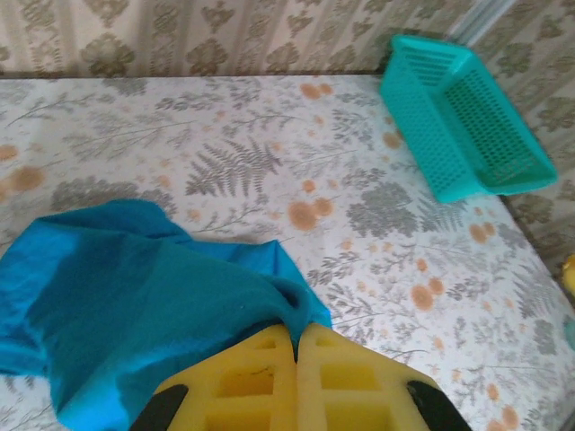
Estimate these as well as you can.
I want to know how far pixel [209, 388] is from the camera.
about 63 millimeters
Compute the depth of pixel [367, 303] in camera coordinates.
about 482 millimeters
how far pixel [367, 303] from pixel [60, 262]
about 364 millimeters
I'm trying to tell which is farther from the camera, pixel [60, 262] or pixel [354, 241].
pixel [354, 241]
